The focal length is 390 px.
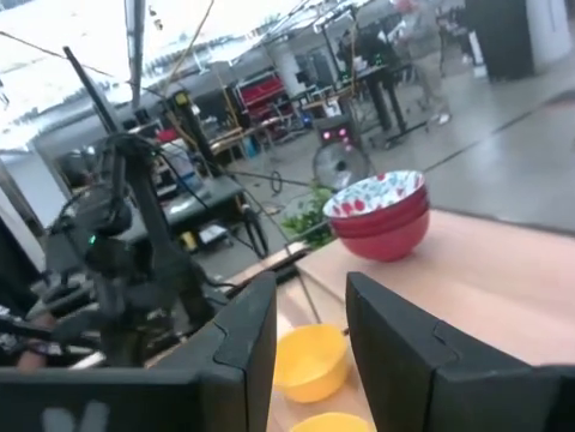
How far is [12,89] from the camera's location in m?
3.985

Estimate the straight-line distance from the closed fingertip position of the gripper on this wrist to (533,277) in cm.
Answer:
31.8

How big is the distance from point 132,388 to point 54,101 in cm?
497.8

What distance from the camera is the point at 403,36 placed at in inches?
184.55

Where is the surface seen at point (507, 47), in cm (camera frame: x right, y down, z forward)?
(253.5, -194.2, 457.4)

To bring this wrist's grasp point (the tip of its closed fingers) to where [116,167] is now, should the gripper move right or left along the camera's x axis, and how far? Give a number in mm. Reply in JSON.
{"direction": "left", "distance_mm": 299}

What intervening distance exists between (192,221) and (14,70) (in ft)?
13.044

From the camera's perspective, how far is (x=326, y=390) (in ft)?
1.620

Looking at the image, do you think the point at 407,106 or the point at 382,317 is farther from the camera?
the point at 407,106

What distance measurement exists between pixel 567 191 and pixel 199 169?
2268mm

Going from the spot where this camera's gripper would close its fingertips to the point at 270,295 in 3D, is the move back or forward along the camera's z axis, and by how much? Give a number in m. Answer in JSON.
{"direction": "back", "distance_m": 0.020}

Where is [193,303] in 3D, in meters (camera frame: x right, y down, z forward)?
(-0.193, 0.179, 0.792)

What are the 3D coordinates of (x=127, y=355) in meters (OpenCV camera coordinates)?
(-0.217, 0.189, 0.516)

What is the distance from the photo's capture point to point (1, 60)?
3.858m

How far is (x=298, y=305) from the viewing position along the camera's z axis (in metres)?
0.745

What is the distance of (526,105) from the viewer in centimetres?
412.6

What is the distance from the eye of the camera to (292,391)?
0.493m

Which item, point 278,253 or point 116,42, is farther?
point 116,42

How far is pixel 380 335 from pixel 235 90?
501.5 cm

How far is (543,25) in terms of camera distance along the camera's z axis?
4311 millimetres

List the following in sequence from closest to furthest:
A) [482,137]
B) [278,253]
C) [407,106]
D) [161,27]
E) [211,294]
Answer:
[211,294] < [278,253] < [482,137] < [161,27] < [407,106]

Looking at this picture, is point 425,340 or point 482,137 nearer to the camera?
point 425,340

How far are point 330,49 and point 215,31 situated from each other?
4.572 feet

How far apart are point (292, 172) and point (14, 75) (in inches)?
125.67

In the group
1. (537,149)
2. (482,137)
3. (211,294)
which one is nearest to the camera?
(211,294)

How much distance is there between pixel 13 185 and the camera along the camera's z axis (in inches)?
168.11

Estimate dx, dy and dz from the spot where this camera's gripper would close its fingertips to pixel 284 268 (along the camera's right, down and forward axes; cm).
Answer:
(-1.4, 10.0, 78.0)
